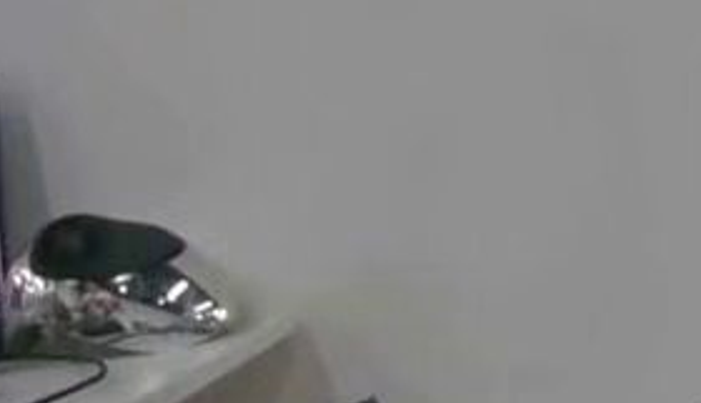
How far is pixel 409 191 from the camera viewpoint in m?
0.72

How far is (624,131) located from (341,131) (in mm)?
245

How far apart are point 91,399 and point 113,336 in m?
0.16

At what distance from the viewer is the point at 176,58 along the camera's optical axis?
0.79 meters

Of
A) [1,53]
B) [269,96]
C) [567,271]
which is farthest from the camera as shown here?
[1,53]

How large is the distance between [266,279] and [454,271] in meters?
0.17

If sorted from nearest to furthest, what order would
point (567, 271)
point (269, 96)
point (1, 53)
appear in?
point (567, 271), point (269, 96), point (1, 53)

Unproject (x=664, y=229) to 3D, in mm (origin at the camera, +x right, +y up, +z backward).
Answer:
(257, -22, -642)

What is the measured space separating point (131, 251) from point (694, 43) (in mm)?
490

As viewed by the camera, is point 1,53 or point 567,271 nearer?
point 567,271

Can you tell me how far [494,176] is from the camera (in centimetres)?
69.1

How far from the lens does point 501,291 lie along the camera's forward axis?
69.4 centimetres

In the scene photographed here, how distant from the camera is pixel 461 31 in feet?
2.28

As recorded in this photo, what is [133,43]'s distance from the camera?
31.72 inches

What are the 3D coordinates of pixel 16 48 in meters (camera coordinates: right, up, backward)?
(-0.306, 0.143, -0.850)

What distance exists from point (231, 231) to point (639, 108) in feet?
1.25

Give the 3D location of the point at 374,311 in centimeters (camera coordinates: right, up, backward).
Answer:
(2.4, -9.7, -73.6)

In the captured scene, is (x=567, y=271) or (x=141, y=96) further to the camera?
(x=141, y=96)

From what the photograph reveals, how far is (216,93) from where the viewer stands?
0.78m

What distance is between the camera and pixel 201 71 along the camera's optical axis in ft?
2.57

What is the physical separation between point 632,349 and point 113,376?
0.40 m

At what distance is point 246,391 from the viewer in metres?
0.79

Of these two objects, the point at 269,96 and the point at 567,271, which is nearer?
the point at 567,271
